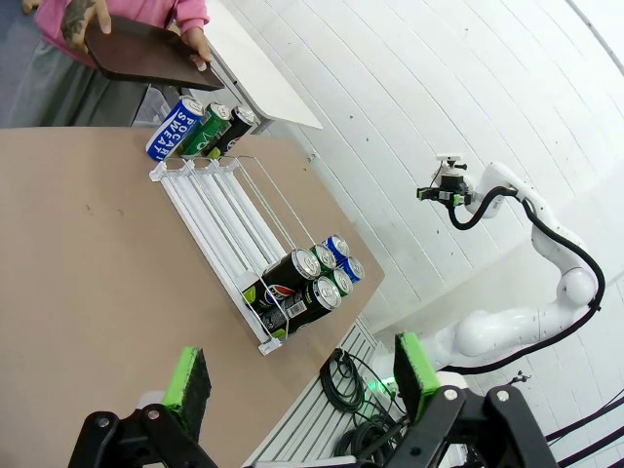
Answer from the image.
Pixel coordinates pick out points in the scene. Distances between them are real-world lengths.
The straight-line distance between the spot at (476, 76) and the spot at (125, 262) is 203.1 cm.
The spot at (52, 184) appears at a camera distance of 40.9 cm.
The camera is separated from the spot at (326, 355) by 69.3 cm.
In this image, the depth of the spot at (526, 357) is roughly 186.3 cm.
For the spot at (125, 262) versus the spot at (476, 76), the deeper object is the spot at (476, 76).
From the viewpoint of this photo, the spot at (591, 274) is 68.4 cm away.
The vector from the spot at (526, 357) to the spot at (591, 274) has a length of 150.7 cm.
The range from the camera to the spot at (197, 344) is 47.7 cm.
